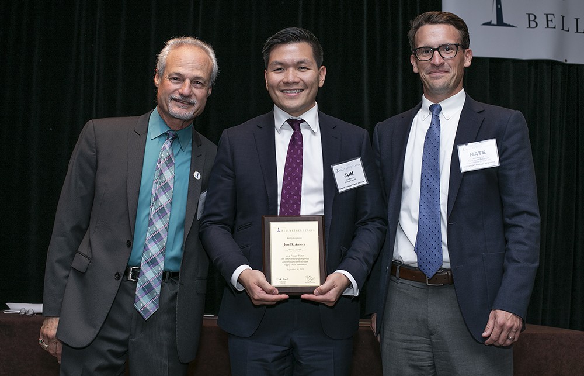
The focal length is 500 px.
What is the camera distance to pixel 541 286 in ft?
13.8

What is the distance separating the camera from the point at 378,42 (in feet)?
13.6

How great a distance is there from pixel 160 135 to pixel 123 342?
913 millimetres

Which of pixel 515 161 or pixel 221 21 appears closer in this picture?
pixel 515 161

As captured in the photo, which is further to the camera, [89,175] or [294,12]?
[294,12]

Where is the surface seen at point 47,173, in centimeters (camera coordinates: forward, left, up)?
(399, 195, 12)

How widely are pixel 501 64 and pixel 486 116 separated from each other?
8.10 ft

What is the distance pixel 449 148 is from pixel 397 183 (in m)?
0.26

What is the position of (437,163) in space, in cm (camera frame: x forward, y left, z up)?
(210, -61, 10)

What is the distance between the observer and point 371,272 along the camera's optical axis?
91.4 inches

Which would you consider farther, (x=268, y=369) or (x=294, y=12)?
(x=294, y=12)

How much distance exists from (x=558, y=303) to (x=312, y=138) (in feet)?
10.6

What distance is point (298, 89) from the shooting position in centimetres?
214

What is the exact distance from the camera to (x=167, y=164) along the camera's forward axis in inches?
87.8

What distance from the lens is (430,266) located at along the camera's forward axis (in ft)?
6.67

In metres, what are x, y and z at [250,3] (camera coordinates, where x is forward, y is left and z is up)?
(4.10, 0.34, 1.51)

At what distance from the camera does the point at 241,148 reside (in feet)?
7.03

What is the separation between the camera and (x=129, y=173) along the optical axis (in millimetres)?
2160

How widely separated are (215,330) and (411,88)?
2.48 m

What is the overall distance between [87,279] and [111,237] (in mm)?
204

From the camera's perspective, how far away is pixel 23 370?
10.9 ft
